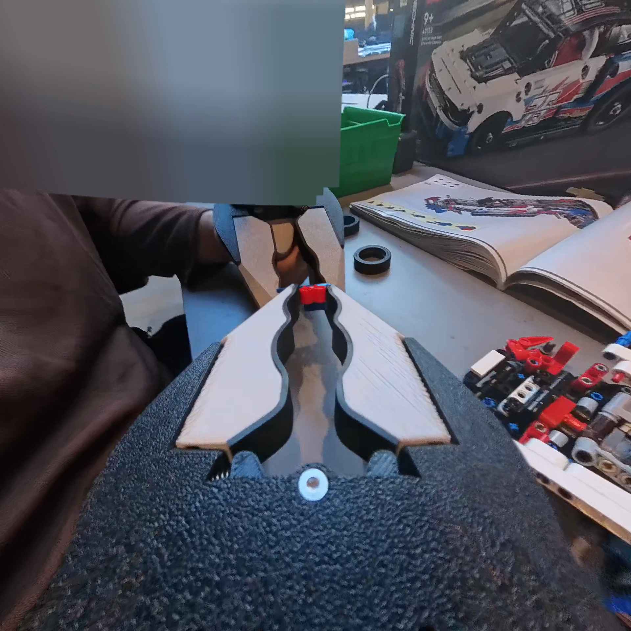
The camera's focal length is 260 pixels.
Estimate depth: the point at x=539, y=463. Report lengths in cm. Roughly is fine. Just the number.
12
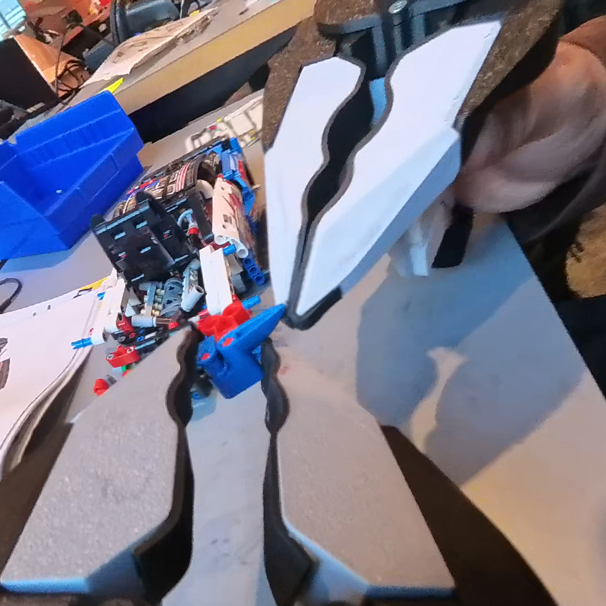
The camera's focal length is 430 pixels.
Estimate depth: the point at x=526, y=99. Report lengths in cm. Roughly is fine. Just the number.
20
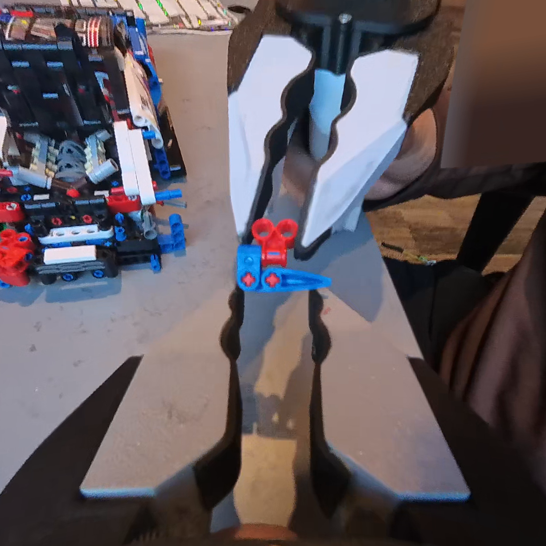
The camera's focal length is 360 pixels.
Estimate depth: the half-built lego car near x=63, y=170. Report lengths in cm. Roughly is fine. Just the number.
23
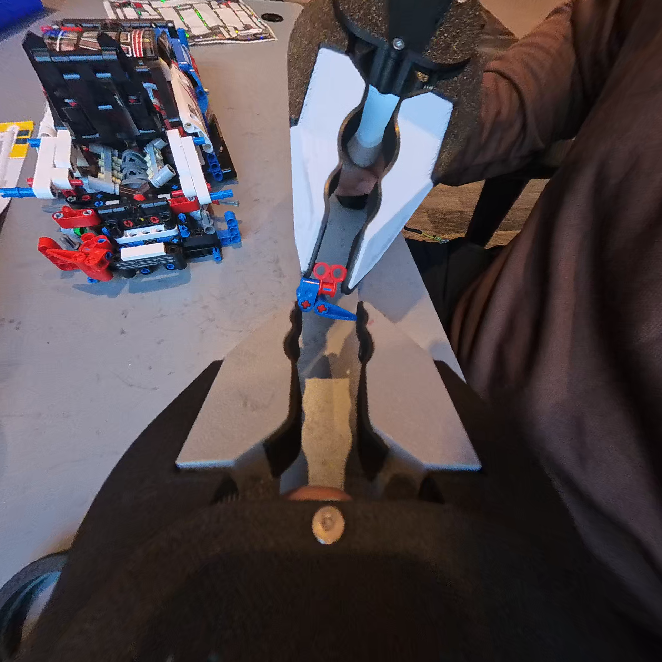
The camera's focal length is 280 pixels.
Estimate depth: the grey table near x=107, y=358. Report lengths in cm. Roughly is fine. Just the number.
17
